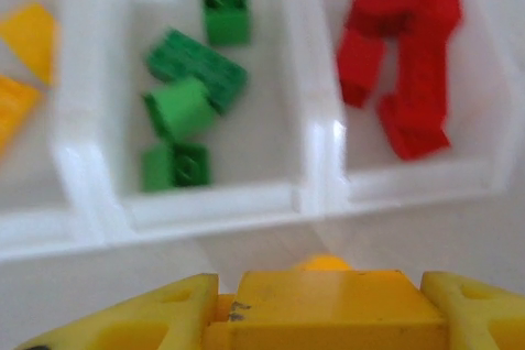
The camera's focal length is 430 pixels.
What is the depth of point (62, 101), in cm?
21.1
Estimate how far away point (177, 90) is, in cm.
26.2
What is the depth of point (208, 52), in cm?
29.2
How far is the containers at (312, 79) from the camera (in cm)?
23.5
